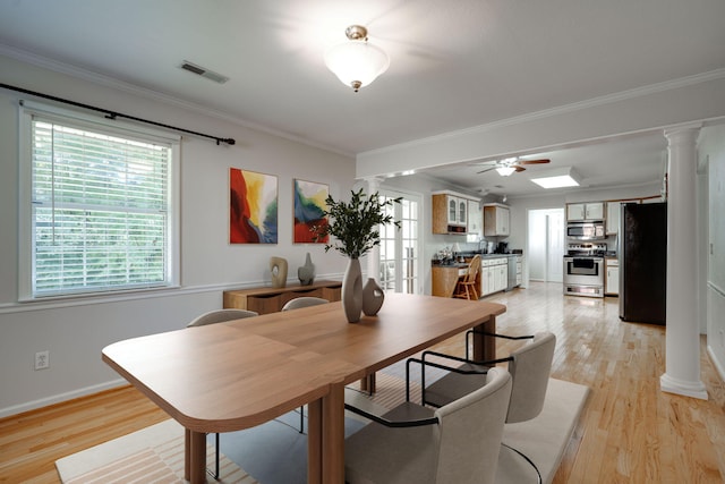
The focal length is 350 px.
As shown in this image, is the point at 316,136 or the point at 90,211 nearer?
the point at 90,211

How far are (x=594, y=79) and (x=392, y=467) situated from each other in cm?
299

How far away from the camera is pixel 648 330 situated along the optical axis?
4.79 metres

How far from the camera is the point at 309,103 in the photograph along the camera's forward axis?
125 inches

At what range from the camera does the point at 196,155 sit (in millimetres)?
3312

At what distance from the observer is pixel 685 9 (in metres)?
1.86

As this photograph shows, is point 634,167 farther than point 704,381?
Yes

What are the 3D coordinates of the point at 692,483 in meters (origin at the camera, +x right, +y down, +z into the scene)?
(1.67, 1.22, 1.77)

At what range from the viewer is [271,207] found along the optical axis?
393cm

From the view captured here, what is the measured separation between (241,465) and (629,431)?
2397mm

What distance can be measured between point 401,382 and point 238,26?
2875 mm

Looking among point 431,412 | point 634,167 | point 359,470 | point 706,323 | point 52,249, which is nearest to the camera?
point 359,470

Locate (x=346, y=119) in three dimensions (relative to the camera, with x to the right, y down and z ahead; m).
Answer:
(-0.17, -1.25, 3.57)

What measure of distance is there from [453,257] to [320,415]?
21.2 ft

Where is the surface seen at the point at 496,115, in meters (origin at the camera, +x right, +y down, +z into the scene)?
(1.31, -1.24, 3.40)

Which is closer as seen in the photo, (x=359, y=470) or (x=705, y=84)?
(x=359, y=470)

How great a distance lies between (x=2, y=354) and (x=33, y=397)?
375 mm

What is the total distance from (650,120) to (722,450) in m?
2.32

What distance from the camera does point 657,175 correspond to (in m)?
6.45

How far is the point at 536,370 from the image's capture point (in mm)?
1547

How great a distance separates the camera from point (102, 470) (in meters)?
1.86

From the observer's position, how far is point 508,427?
226 centimetres

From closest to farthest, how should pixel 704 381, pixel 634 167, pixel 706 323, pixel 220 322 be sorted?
pixel 220 322 < pixel 704 381 < pixel 706 323 < pixel 634 167
